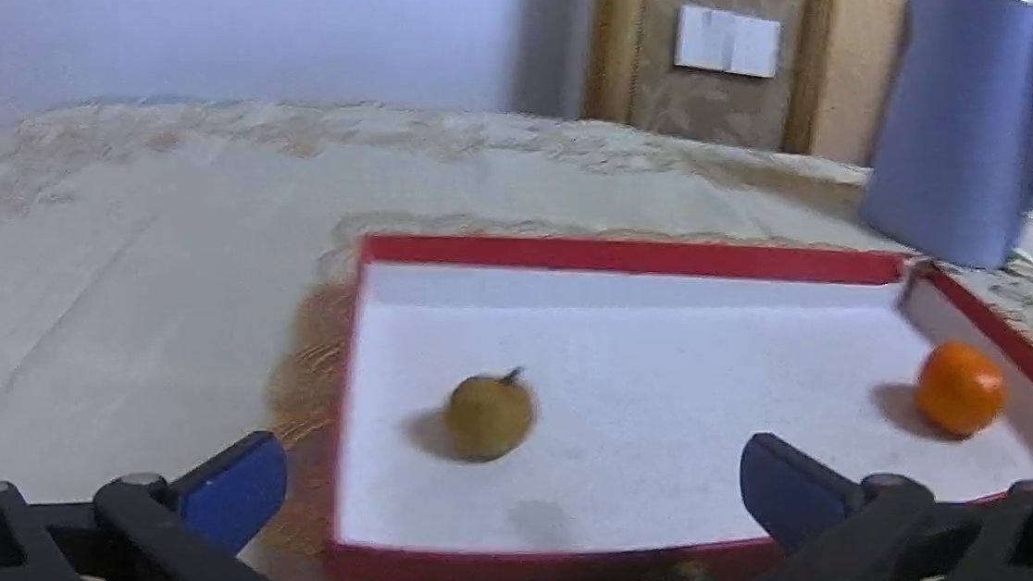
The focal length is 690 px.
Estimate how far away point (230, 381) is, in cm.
24.8
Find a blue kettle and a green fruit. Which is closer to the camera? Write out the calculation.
Blue kettle: pixel (957, 179), depth ≈ 45.1 cm
Green fruit: pixel (489, 414), depth ≈ 21.5 cm
Comparison: 21.5 < 45.1
Closer: green fruit
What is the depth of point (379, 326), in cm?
29.5
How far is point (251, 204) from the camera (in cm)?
41.4
